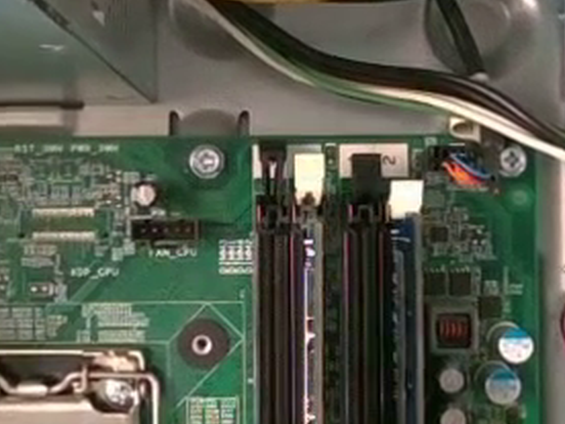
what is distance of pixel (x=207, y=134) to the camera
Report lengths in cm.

20.2 cm

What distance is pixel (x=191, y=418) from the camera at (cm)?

19.4 cm

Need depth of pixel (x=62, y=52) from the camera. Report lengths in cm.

12.8 cm

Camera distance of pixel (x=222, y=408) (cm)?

19.4 cm

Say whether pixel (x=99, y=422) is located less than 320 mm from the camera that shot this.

yes

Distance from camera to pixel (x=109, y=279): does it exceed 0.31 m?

no

